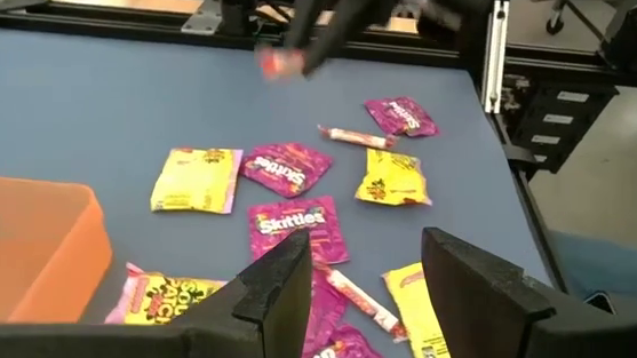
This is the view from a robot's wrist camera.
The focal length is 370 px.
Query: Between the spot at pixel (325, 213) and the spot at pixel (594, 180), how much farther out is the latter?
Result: 46.6 inches
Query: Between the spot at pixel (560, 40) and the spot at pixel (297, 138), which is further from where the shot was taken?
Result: the spot at pixel (560, 40)
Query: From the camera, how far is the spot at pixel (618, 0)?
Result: 91.1 inches
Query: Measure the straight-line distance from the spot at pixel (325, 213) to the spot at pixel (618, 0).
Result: 117.5 inches
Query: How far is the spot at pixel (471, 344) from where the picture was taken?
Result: 2.9 inches
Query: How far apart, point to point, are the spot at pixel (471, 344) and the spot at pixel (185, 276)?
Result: 10.7 inches
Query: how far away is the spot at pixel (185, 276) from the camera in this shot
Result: 11.9 inches
